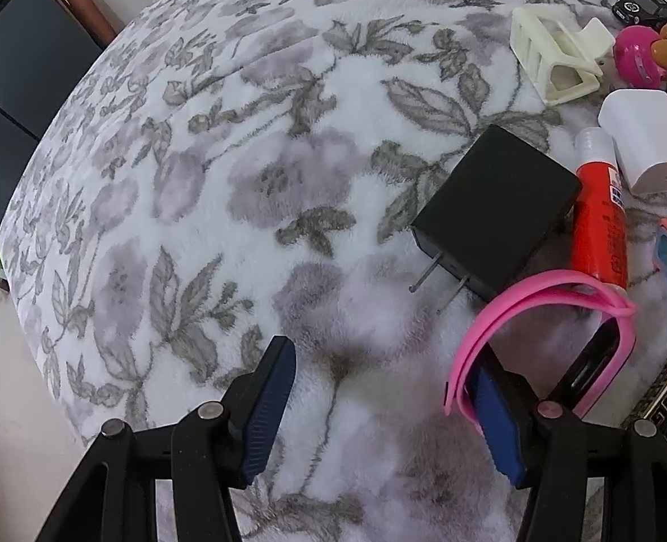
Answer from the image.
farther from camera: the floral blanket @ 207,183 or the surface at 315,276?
The floral blanket @ 207,183
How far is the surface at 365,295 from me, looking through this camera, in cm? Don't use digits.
Fourteen centimetres
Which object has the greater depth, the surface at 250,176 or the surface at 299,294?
The surface at 250,176
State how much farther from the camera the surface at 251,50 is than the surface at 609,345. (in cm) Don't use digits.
Fourteen centimetres
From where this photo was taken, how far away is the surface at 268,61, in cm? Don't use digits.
Twenty-one centimetres
